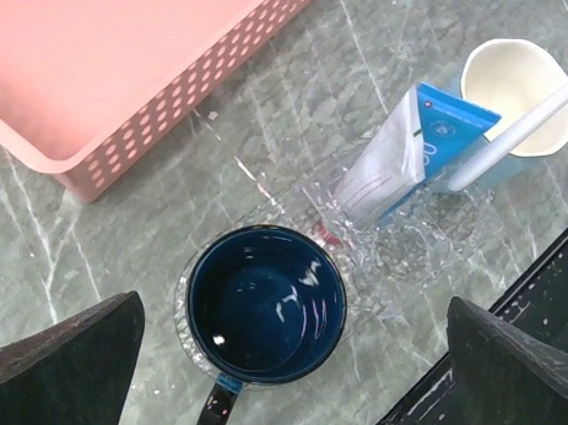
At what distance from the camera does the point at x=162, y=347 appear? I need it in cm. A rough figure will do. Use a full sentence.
The estimated depth of the point at x=162, y=347 from the camera is 36 centimeters.
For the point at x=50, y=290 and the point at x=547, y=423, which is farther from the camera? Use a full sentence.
From the camera's viewpoint, the farther of the point at x=50, y=290 and the point at x=547, y=423 is the point at x=50, y=290.
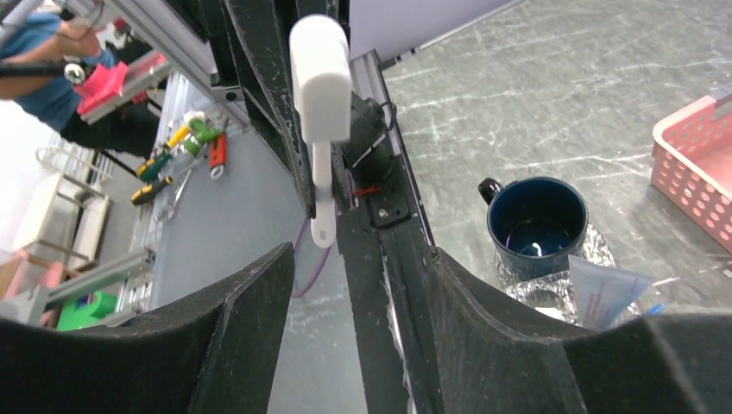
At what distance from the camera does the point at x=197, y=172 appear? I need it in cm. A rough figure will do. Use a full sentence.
The estimated depth of the point at x=197, y=172 from the camera is 79 centimeters.
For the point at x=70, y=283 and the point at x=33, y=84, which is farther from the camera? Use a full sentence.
From the camera's viewpoint, the farther of the point at x=70, y=283 and the point at x=33, y=84 is the point at x=33, y=84.
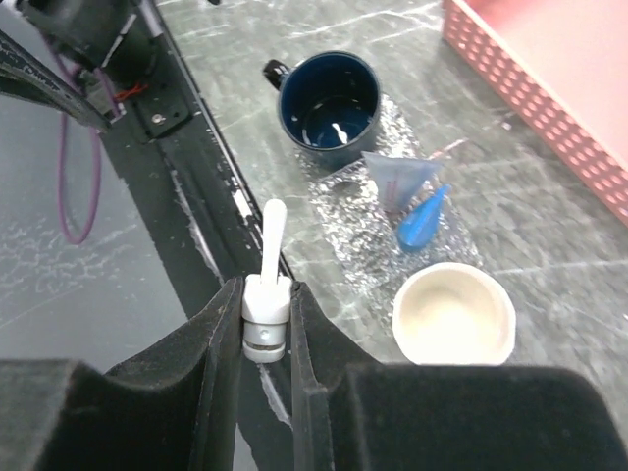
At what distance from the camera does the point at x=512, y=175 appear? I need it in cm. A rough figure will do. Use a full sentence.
The estimated depth of the point at x=512, y=175 from the camera is 42 centimeters.
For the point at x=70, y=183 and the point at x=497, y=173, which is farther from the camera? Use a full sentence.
From the camera's viewpoint, the farther of the point at x=70, y=183 and the point at x=497, y=173 is the point at x=70, y=183.
